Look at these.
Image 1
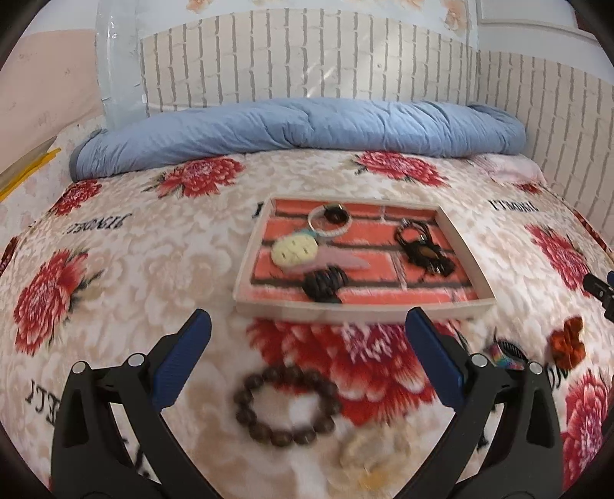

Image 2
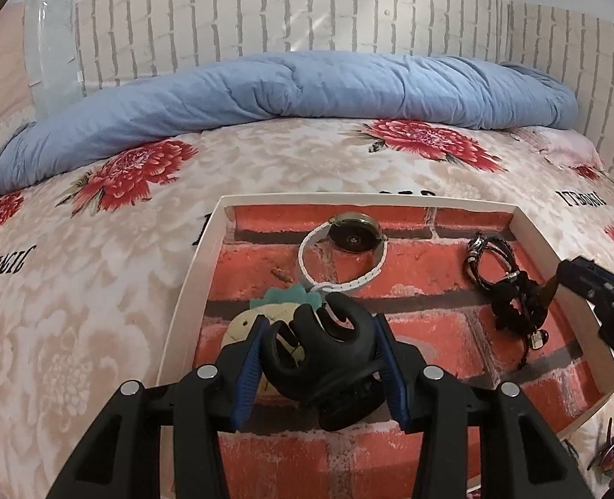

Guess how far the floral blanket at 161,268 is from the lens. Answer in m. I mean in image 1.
About 0.313 meters

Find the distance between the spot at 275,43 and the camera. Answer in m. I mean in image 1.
About 0.793 meters

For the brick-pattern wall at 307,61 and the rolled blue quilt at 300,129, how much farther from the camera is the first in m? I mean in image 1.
About 0.184 meters

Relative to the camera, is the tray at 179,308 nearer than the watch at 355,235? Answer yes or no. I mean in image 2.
Yes

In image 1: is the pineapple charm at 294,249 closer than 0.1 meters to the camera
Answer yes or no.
No

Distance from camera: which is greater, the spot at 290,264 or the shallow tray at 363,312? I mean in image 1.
The spot at 290,264

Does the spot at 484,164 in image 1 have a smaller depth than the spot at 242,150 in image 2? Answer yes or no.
No

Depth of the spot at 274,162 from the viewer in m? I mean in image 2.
About 0.374 meters

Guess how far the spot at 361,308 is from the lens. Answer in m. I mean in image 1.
About 0.237 meters

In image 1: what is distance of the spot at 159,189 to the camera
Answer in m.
About 0.537 meters

